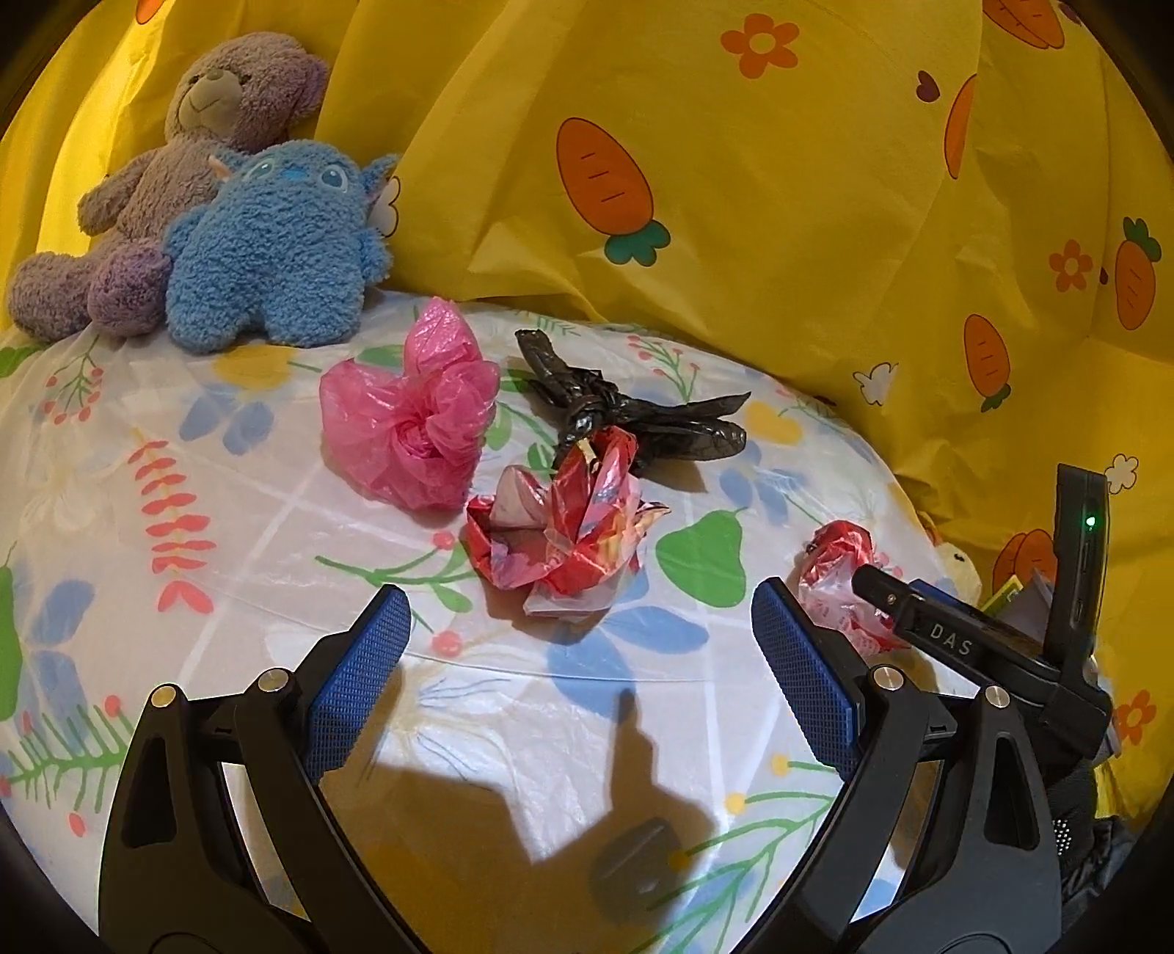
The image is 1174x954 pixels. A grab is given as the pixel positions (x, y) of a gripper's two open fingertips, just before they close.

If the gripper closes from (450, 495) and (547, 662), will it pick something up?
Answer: No

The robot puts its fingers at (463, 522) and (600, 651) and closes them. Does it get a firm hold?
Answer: No

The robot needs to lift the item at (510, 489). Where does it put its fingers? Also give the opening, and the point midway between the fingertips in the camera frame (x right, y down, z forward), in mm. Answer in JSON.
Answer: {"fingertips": [[521, 465], [623, 597]], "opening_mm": 71, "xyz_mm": [-5, 22, 170]}

